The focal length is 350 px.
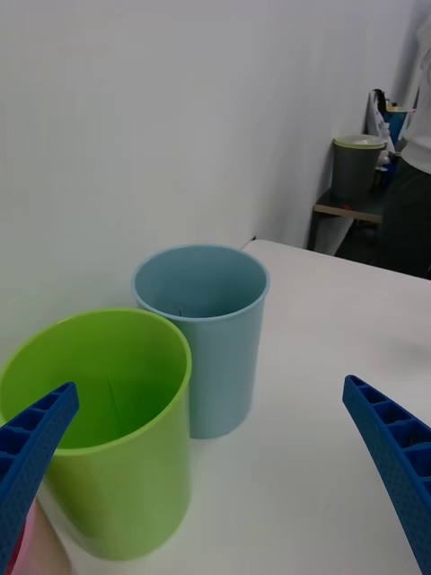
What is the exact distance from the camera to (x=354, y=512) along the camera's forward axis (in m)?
0.409

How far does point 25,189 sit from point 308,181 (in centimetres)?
113.9

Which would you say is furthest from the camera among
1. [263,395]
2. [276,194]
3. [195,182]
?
[276,194]

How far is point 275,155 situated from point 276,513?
0.835 m

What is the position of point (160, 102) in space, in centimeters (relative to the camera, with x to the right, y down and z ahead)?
(-7.9, -27.2, 51.0)

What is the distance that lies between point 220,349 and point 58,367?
0.555 ft

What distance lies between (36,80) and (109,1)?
0.452 ft

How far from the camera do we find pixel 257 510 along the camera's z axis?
413 mm

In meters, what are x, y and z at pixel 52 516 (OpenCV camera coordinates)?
(-0.188, 0.263, 0.405)

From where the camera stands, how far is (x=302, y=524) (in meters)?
0.401

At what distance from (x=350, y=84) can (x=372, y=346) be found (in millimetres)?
1291

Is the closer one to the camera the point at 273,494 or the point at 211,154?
the point at 273,494

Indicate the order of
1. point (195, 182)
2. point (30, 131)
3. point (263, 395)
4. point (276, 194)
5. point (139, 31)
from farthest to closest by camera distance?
1. point (276, 194)
2. point (195, 182)
3. point (263, 395)
4. point (139, 31)
5. point (30, 131)

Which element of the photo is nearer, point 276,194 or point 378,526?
point 378,526

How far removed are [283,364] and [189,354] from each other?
1.072 ft

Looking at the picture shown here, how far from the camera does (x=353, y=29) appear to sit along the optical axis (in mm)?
1249

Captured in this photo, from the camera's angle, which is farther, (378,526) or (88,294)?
(88,294)

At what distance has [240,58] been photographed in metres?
0.663

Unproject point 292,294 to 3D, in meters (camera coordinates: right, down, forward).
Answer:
(0.170, 0.010, 0.769)

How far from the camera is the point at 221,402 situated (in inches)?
17.55

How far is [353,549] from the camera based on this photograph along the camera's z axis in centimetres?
37.9

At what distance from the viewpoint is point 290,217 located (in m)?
1.255

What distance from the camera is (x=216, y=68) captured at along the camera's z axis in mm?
607
